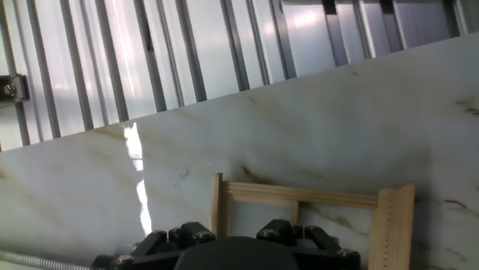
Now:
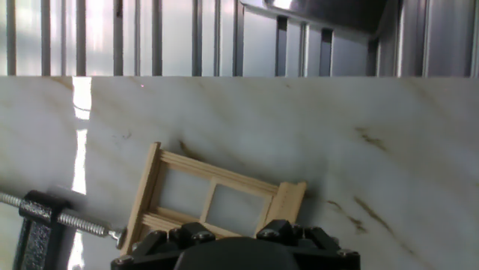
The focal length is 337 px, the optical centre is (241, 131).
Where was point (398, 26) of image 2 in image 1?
out of view
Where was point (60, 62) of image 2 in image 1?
[102, 115]
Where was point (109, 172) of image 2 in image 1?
[174, 219]
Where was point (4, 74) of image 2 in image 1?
[50, 138]
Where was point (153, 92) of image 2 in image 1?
[202, 121]
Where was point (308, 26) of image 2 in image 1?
[361, 1]
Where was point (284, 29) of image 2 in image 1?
[333, 13]
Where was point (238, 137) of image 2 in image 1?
[309, 148]
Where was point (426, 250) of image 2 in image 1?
out of view
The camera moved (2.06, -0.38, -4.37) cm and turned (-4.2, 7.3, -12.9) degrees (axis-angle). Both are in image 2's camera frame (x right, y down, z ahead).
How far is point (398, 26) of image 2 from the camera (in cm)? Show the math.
Match in image 1: out of view, so can't triangulate
Estimated depth ≈ 29.5 cm
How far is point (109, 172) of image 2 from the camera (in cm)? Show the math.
Match in image 1: (174, 219)
Lens distortion: small
Without the rotation = (174, 219) rotated by (4.2, -7.3, 12.9) degrees = (114, 174)
Disparity in x = 114 − 109 = 5 px, too small to triangulate
Estimated depth ≈ 34.2 cm
